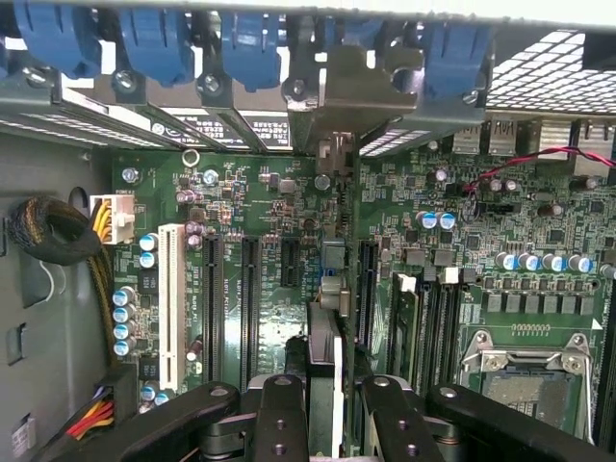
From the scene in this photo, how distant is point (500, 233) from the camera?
20.5cm

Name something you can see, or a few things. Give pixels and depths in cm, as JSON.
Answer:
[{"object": "green motherboard", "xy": [250, 201], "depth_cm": 20.1}, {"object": "gpu", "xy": [328, 338], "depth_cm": 13.6}]

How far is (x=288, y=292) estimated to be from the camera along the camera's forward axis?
20.6cm

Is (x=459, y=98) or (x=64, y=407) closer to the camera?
(x=459, y=98)

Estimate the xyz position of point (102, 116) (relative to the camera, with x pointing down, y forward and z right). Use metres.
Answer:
(-0.035, 0.110, -0.060)

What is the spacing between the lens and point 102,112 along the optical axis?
0.352 ft

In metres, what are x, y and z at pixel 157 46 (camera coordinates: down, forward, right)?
(-0.038, 0.075, -0.030)

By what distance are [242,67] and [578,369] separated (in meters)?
0.239

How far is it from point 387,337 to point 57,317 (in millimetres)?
163

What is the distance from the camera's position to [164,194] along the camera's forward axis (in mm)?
199

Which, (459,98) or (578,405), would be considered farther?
(578,405)

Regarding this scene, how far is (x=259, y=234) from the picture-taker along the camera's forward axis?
0.665ft

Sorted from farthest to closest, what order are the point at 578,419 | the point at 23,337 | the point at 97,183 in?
the point at 578,419 > the point at 97,183 > the point at 23,337

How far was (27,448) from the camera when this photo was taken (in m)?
0.154

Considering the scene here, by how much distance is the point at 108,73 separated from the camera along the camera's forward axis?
8.7 centimetres

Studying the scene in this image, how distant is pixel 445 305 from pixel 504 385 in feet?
0.200

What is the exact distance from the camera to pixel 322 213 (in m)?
0.202

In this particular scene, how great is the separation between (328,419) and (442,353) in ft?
0.355
